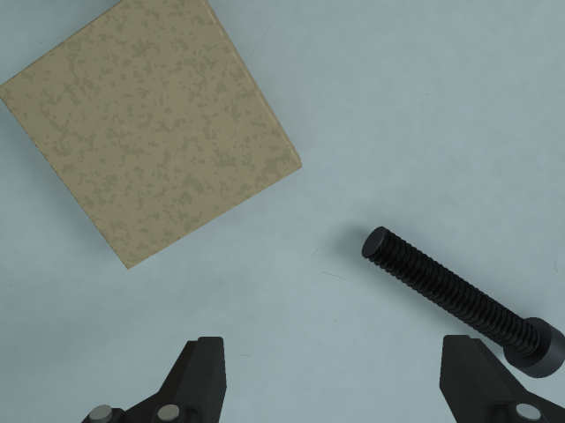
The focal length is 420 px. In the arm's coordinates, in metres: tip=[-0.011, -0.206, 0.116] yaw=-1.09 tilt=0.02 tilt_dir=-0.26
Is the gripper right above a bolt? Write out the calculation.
Bolt: pixel (470, 305)
Where the gripper would land: (316, 269)
Error right in the picture: about 0.063 m
Error up in the picture: about -0.009 m
Picture right, in the arm's axes = (cos(yaw), sin(yaw)) = (cos(-1.09), sin(-1.09)) = (0.462, -0.887)
Picture up, in the arm's axes = (-sin(yaw), cos(yaw)) = (0.887, 0.462)
Move = error right * picture right + error up * picture up = 0.063 * (0.462, -0.887) + (-0.009) * (0.887, 0.462) = (0.021, -0.060) m
Target = tip + move = (-0.011, -0.206) + (0.021, -0.060) = (0.010, -0.266) m
Distance to move = sqrt(0.021^2 + (-0.060)^2) = 0.064 m
Lined up (within 0.02 m)? 0.064 >= 0.02, so no
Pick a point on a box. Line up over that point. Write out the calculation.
Box: pixel (151, 122)
Where the gripper would land: (316, 269)
Error right in the picture: about -0.061 m
Error up in the picture: about 0.069 m
Picture right, in the arm's axes = (cos(yaw), sin(yaw)) = (cos(-1.09), sin(-1.09)) = (0.462, -0.887)
Picture up, in the arm's axes = (-sin(yaw), cos(yaw)) = (0.887, 0.462)
Move = error right * picture right + error up * picture up = -0.061 * (0.462, -0.887) + 0.069 * (0.887, 0.462) = (0.033, 0.086) m
Target = tip + move = (-0.011, -0.206) + (0.033, 0.086) = (0.022, -0.120) m
Distance to move = sqrt(0.033^2 + 0.086^2) = 0.092 m
Lined up to begin with (within 0.02 m)? 0.092 >= 0.02, so no
